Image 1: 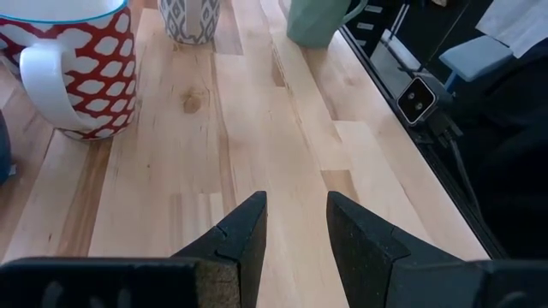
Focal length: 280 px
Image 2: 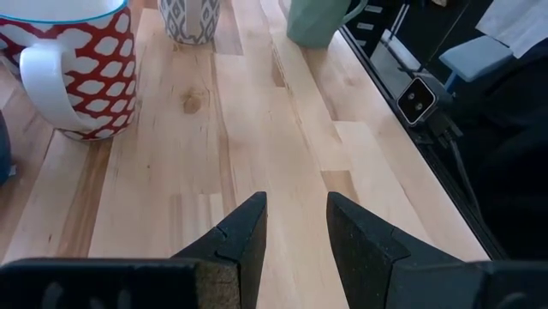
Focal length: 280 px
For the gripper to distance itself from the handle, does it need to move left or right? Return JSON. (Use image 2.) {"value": "right"}
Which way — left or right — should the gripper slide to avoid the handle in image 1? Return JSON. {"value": "right"}
